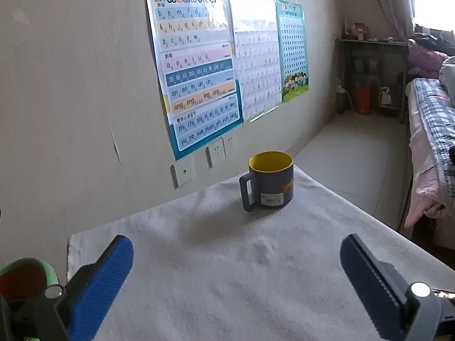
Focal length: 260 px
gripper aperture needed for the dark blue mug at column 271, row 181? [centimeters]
The dark blue mug at column 271, row 181: about 10.1 centimeters.
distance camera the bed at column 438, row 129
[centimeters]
61.8 centimeters.
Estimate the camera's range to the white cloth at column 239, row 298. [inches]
It's roughly 12.2 inches from the lens.
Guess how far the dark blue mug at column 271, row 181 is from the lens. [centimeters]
That's 44.7 centimeters.
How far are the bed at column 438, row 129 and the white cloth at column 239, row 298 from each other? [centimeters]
roughly 76.2 centimeters
